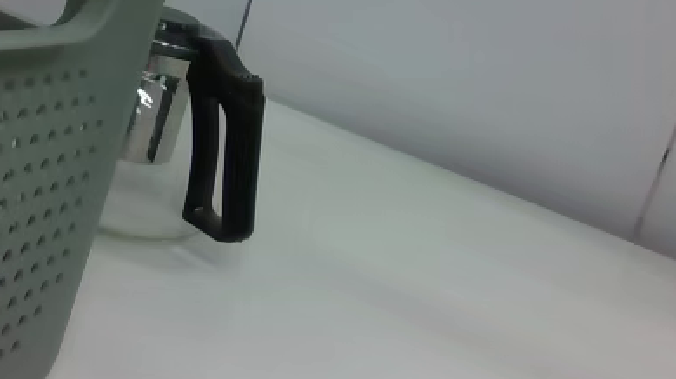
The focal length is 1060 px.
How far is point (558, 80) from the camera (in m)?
0.896
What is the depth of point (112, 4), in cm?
33.7
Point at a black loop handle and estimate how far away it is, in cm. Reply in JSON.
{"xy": [219, 79], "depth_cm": 56.2}
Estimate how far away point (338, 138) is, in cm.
93.2
